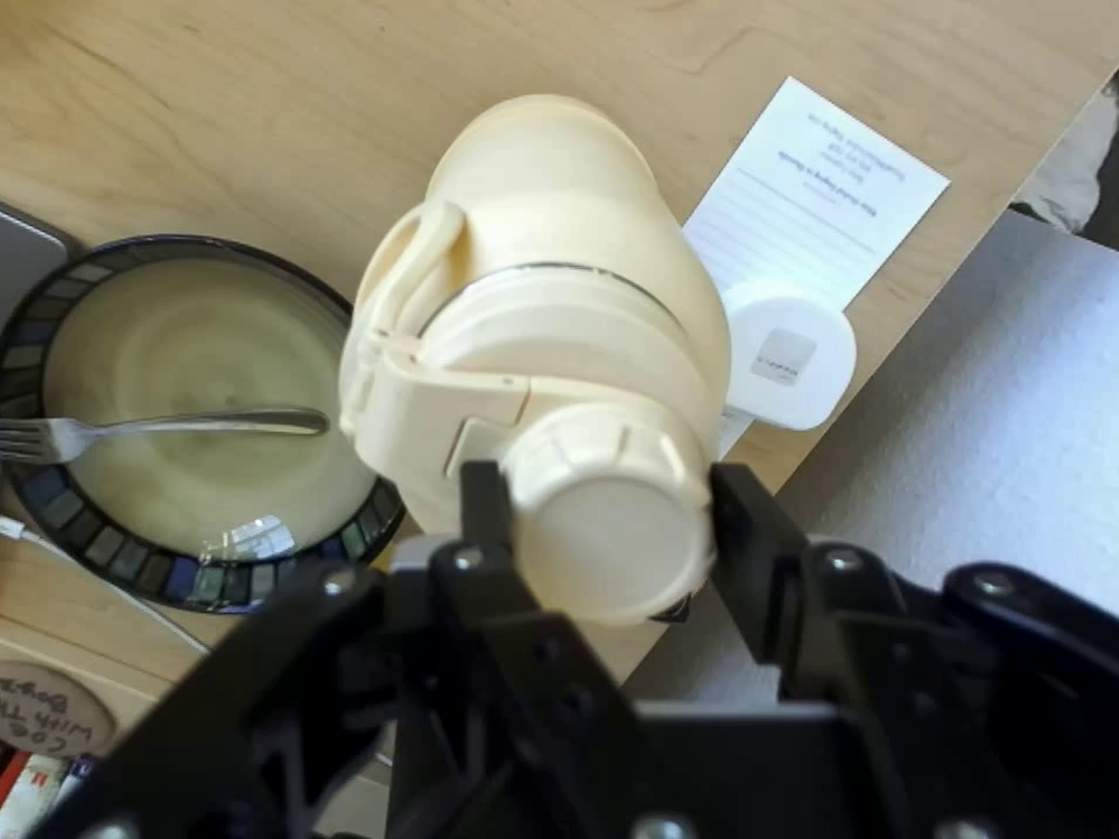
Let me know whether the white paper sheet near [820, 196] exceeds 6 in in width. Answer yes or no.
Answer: no
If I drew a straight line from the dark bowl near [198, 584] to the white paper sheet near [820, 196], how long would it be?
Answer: around 14.3 in
